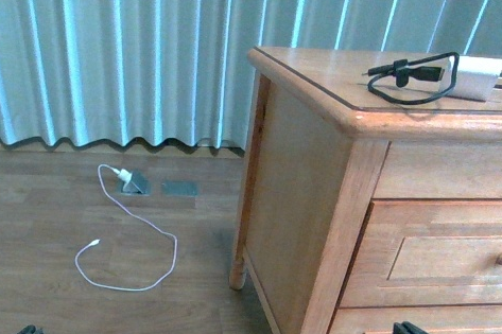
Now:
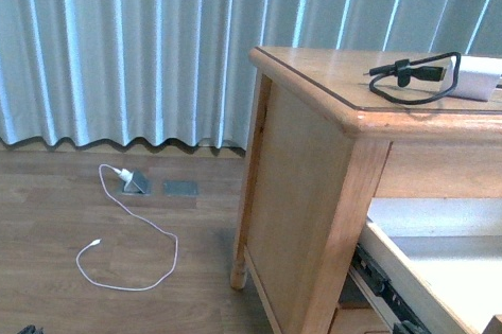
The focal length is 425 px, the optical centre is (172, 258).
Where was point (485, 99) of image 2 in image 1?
[483, 99]
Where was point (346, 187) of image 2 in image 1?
[345, 187]
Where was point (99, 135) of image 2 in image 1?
[98, 135]
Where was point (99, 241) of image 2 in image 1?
[98, 241]
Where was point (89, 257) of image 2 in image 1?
[88, 257]
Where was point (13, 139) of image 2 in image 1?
[12, 139]
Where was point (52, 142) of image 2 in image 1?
[51, 142]
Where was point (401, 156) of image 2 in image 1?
[400, 156]
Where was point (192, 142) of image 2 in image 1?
[191, 142]
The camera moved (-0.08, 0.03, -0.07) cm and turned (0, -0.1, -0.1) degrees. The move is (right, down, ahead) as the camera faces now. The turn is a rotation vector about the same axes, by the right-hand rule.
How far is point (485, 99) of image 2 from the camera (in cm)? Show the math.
Same point in image 1: (483, 99)
Lens distortion: small
With the camera's turn undone = (483, 99) rotated by (0, 0.1, 0.1) degrees = (484, 99)
Disparity in x = 484 - 485 = -1 px, too small to triangulate
Depth by eye: about 43.4 cm
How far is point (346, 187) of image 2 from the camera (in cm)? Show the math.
Same point in image 1: (345, 187)
Lens distortion: small
With the camera's turn undone = (345, 187) rotated by (0, 0.1, 0.1) degrees = (346, 187)
Disparity in x = 346 - 346 = 0 px, too small to triangulate
Depth by eye: about 44.0 cm
